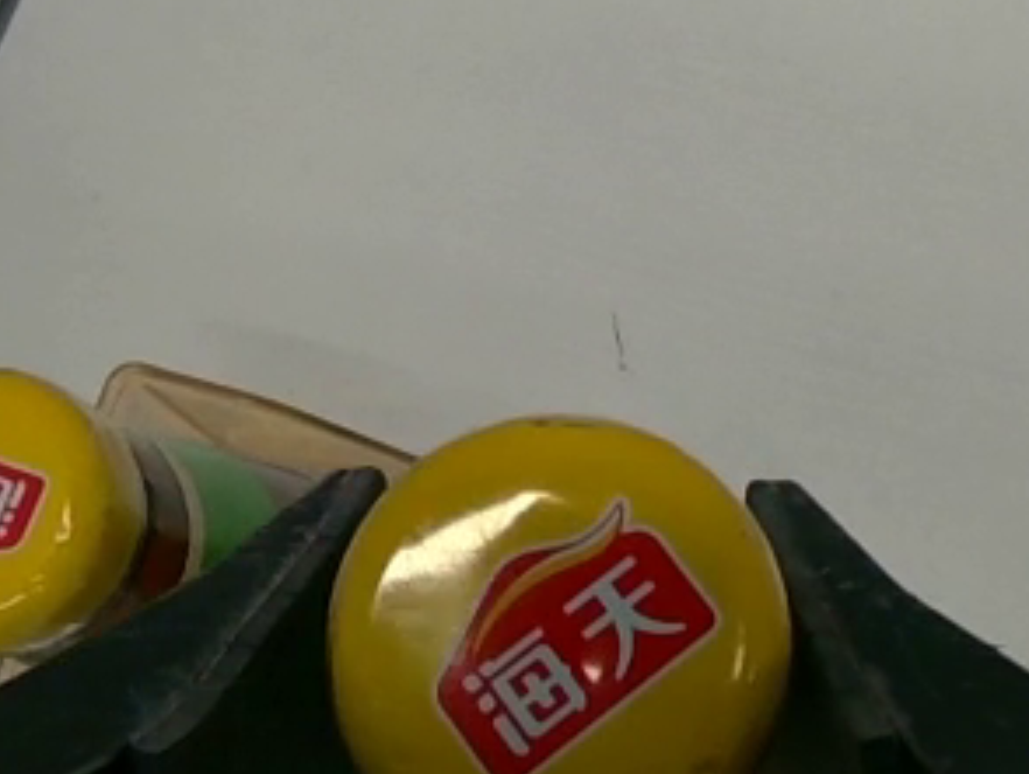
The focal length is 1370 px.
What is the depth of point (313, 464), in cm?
29.1
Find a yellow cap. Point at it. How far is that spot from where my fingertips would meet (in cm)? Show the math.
Where the fingertips would meet: pixel (568, 507), depth ≈ 14.9 cm
Yellow cap: pixel (558, 611), depth ≈ 10.1 cm
Ahead = object depth - fingertip depth = 10.1 - 14.9 = -4.8 cm
Right of the fingertips ≈ 0.1 cm
Down from the fingertips ≈ 0.2 cm
Total distance = sqrt(ahead^2 + right^2 + down^2) = sqrt((-4.8)^2 + 0.1^2 + 0.2^2) = 4.8 cm
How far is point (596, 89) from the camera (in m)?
0.382
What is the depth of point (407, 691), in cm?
10.1
